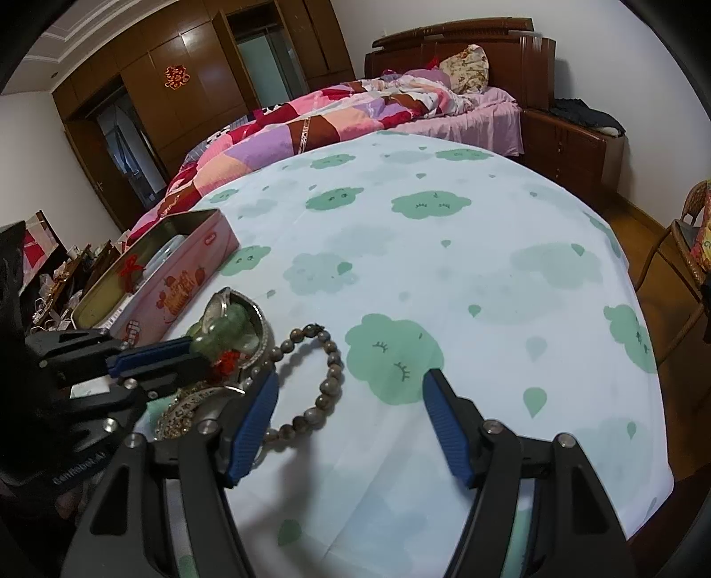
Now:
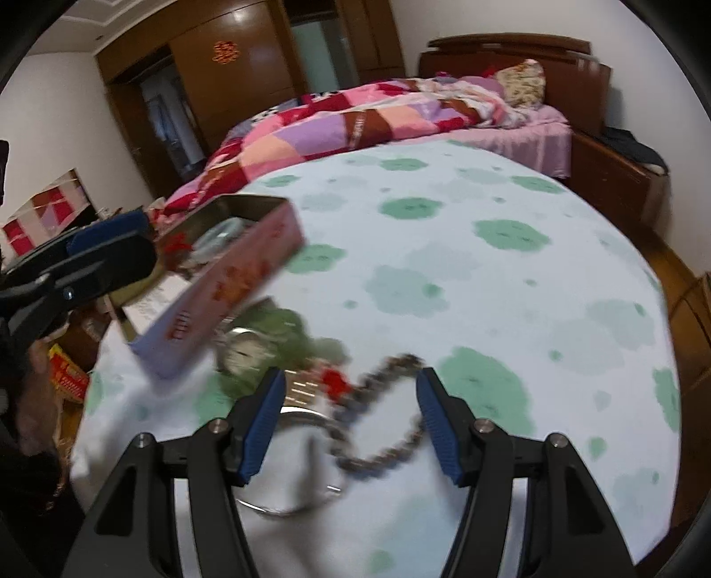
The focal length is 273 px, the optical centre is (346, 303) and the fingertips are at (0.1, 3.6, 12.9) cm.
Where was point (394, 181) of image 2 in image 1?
[321, 177]
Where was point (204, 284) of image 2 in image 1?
[146, 295]
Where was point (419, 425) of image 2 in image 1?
[327, 392]
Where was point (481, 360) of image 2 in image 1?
[393, 325]
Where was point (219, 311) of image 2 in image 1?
[163, 317]
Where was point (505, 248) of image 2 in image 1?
[422, 217]
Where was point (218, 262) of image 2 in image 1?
[155, 273]
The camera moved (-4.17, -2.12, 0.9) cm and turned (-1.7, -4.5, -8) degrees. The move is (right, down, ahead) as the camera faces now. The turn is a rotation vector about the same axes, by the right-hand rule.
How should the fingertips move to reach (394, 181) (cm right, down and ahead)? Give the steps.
Same point in image 1: (321, 177)
Lens distortion: too large to triangulate
Estimated depth ≈ 30.9 cm
Right of the camera ≈ 5.9 cm
Down from the camera ≈ -15.0 cm
Offset = (right, down, depth) − fingertips = (5.9, -15.0, 30.9) − (0.1, 3.6, 12.9) = (5.8, -18.6, 18.0) cm
Between the fingers? no
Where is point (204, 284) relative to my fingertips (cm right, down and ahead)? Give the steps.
Same point in image 1: (146, 295)
Lens distortion: too large to triangulate
Estimated depth ≈ 18.9 cm
Right of the camera ≈ -11.0 cm
Down from the camera ≈ -1.4 cm
Offset = (right, down, depth) − fingertips = (-11.0, -1.4, 18.9) − (0.1, 3.6, 12.9) = (-11.1, -5.0, 6.0) cm
Between the fingers? no
